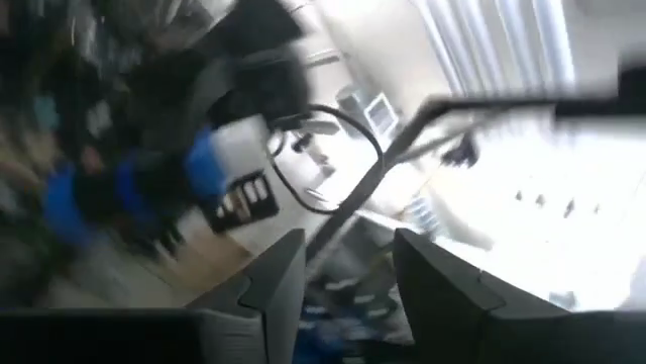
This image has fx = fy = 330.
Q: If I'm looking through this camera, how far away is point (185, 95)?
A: 20.9 cm
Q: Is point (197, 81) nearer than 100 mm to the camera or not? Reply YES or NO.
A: NO
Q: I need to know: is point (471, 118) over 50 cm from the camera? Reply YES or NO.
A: YES
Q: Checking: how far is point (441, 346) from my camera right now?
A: 7.4 cm
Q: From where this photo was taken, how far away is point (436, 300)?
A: 7.6 cm
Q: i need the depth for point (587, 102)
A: 56.7 cm
